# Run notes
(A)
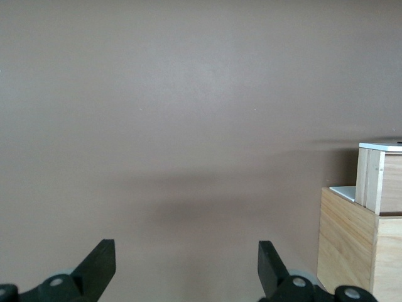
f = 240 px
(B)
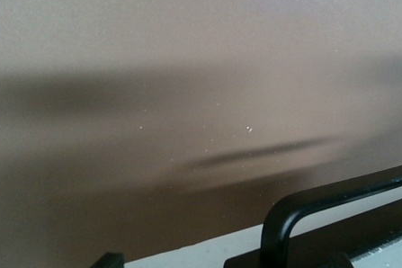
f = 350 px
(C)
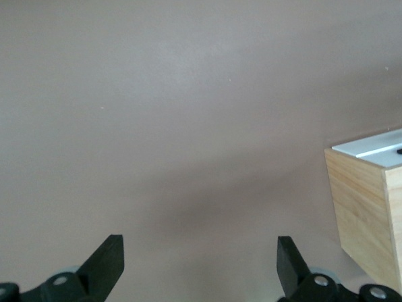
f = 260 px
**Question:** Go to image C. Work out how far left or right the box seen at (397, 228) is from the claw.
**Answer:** Right 29.5 cm.

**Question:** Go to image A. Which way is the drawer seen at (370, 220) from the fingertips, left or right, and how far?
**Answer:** Right 32.1 cm.

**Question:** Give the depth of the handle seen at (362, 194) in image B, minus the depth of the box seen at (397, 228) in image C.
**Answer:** -22.2 cm.

